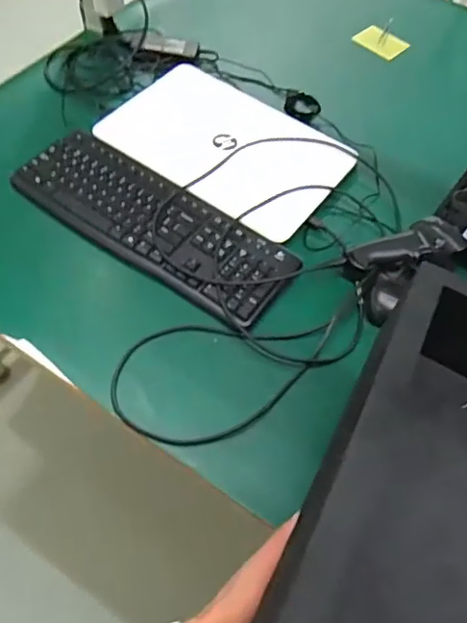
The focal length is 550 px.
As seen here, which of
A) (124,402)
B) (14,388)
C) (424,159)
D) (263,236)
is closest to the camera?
(124,402)

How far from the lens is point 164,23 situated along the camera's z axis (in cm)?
110.0

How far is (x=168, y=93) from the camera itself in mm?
941

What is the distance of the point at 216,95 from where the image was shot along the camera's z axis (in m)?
0.931

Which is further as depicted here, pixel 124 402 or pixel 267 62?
pixel 267 62

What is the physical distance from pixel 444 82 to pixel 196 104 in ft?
1.578

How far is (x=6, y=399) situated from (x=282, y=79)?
101.3 centimetres

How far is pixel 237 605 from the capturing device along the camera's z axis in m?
0.429

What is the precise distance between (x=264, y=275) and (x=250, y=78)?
465 mm

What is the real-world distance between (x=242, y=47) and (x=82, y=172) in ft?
1.740

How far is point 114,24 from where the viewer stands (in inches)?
39.64

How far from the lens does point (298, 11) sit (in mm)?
1117

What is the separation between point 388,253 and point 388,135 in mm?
414

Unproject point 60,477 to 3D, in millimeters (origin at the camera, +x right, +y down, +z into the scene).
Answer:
(-411, 392, 1325)

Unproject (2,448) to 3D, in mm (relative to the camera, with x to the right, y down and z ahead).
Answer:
(-562, 332, 1358)

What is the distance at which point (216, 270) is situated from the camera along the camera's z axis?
750mm

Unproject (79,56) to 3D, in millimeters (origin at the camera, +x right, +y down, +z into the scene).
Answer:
(-282, -467, 984)

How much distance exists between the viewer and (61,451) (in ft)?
4.377

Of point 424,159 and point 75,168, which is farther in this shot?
point 424,159

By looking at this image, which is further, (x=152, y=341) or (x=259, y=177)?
(x=259, y=177)

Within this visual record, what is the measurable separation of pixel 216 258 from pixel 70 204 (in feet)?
0.771

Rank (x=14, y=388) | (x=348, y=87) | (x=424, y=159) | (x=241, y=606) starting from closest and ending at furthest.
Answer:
(x=241, y=606)
(x=424, y=159)
(x=348, y=87)
(x=14, y=388)

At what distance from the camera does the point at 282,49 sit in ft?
3.746
